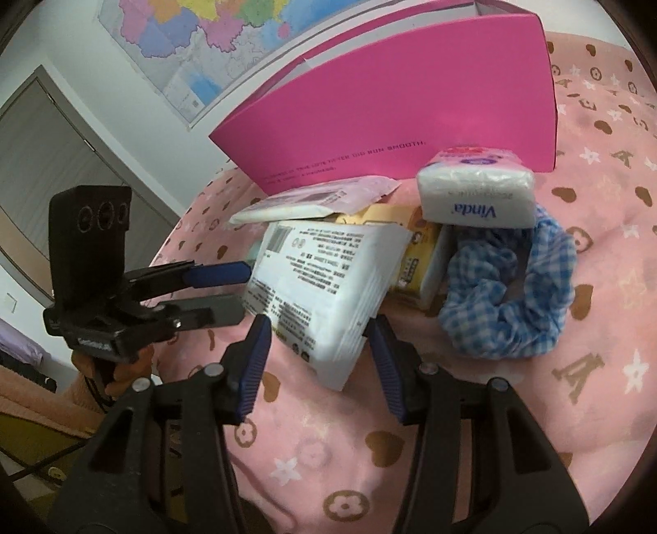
### Please compare the barcode at [279, 240] and the spot at [297, 402] and say which is nearer to the camera.
the spot at [297, 402]

### how far apart the spot at [432, 285] and the Vinda tissue pack at [476, 189]
[mm] A rough figure will do. Don't use digits.
forty-eight millimetres

### Which has the larger distance to the camera, the spot at [161, 269] or the blue gingham scrunchie at [513, 288]?
the spot at [161, 269]

### From the camera, how far is the yellow pack at [415, 255]? [mm] A rough figure will do. Don't use digits.
one hundred eleven millimetres

### How far does the Vinda tissue pack at [476, 189] lie from the point of view of this shot? [mm] A rough figure will do. Don't use digits.
eighty-three millimetres

### In this image, is the pinkish-white pack at [312, 201] over 90 millimetres away from the camera?
yes

